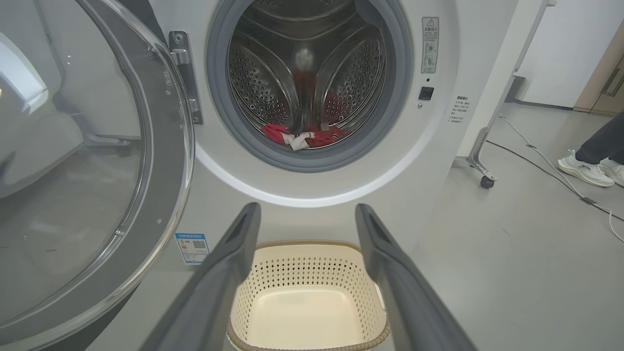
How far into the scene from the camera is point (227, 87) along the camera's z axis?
1.192ft

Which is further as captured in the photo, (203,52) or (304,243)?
(304,243)

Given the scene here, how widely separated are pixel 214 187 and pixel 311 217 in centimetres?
20.2

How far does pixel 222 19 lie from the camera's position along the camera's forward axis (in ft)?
0.989

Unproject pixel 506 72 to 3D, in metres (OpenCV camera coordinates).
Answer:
(0.752, -0.439, 0.885)

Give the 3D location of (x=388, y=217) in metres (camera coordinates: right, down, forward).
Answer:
(0.167, 0.069, 0.517)

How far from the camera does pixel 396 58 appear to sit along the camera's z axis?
355 millimetres

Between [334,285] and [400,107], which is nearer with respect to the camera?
[400,107]

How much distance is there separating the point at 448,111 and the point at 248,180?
1.199ft

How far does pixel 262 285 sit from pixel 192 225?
19.9 cm

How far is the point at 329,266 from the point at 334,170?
21.5cm

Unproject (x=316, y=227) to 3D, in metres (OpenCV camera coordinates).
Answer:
(0.010, 0.092, 0.527)

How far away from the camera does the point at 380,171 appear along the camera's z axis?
0.457 meters

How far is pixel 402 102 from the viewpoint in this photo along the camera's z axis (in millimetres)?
385

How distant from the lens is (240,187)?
44.7cm

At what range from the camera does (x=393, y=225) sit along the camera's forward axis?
534 millimetres

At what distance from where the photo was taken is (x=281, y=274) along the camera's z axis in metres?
0.527

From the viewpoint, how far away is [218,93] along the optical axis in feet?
1.188

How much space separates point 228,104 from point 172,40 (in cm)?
10.7

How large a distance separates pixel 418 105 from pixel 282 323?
0.475m
